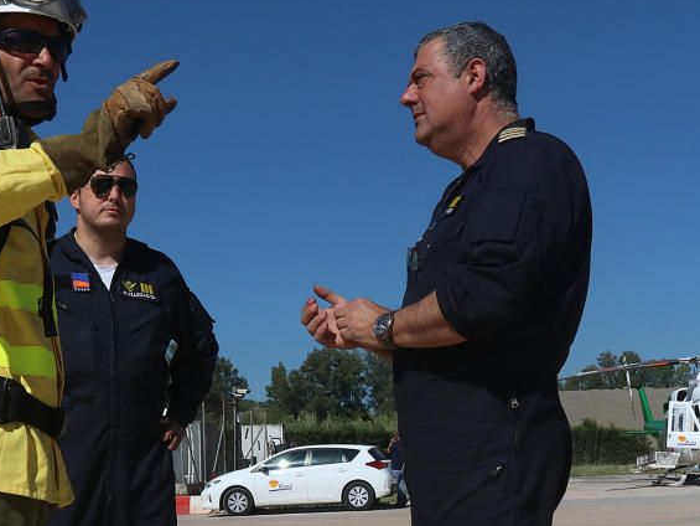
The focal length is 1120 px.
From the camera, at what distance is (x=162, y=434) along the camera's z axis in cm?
432

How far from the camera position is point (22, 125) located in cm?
270

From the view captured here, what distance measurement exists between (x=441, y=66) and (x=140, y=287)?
1812 mm

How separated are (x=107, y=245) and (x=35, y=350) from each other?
1974mm

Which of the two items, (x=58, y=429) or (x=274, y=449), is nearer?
(x=58, y=429)

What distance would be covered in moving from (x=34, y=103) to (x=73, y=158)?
18.1 inches

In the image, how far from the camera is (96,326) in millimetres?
4219

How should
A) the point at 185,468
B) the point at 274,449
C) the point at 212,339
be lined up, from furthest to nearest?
the point at 274,449
the point at 185,468
the point at 212,339

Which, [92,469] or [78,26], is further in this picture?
[92,469]

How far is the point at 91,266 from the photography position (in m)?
4.39

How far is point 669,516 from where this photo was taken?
15.8 meters

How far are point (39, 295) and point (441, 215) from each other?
1116mm

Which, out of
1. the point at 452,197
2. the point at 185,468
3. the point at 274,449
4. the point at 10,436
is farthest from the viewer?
the point at 274,449

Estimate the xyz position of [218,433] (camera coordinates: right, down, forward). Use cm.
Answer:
(-360, 467, 3051)

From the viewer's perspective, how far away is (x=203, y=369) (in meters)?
4.73

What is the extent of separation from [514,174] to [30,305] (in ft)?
3.98

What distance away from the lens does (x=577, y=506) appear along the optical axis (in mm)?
19303

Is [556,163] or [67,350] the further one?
[67,350]

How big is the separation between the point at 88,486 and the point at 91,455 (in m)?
0.11

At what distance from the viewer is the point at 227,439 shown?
103ft

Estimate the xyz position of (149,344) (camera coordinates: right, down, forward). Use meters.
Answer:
(-0.78, 0.32, 4.34)

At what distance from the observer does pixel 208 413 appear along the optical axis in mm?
29078

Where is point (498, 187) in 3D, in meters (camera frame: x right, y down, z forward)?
(0.37, -0.19, 2.79)
